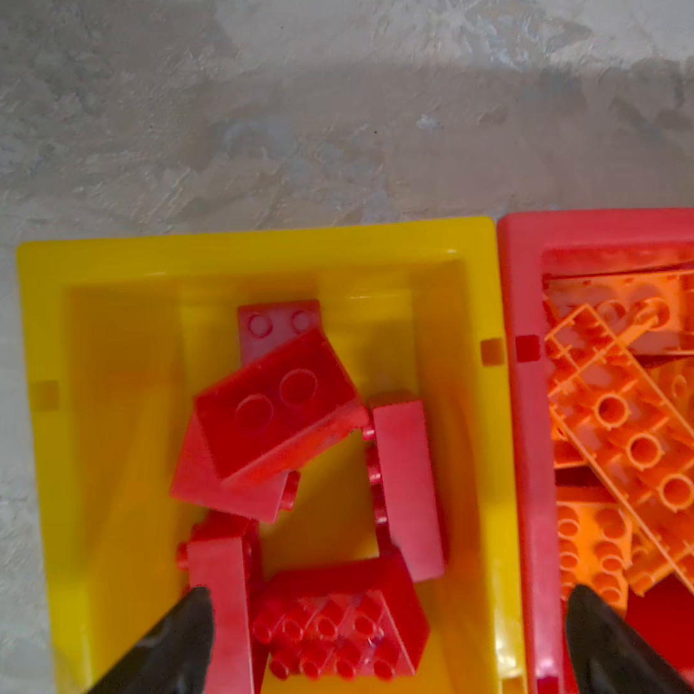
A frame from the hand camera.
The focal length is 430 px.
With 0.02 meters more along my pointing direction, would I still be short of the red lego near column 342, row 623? yep
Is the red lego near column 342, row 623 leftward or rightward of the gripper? left
